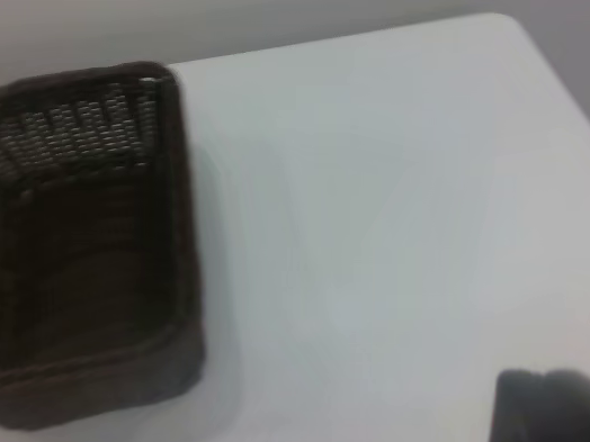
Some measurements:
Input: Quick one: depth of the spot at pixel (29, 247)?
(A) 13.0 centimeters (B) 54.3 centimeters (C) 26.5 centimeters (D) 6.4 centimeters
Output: B
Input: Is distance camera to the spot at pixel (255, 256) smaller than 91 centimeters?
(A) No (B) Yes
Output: B
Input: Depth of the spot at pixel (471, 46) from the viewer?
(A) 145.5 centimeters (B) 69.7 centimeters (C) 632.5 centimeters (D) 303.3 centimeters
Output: B
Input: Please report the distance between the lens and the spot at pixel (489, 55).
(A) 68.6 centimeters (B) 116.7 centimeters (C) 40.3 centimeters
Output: A
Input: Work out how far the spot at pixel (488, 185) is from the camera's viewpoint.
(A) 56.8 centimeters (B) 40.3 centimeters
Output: A
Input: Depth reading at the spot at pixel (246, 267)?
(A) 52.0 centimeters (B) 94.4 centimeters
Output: A
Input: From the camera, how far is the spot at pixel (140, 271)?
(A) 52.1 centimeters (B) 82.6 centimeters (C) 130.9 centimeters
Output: A
